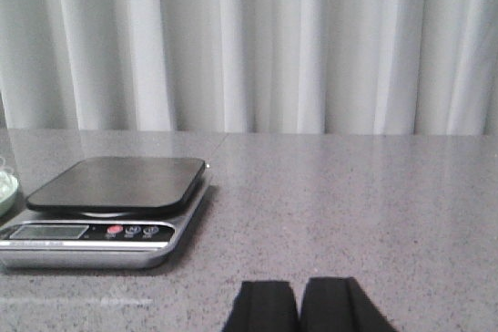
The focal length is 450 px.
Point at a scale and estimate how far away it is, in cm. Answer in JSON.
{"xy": [112, 212], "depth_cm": 38.0}
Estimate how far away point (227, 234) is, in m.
0.406
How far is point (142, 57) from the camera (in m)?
0.767
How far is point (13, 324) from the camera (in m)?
0.287
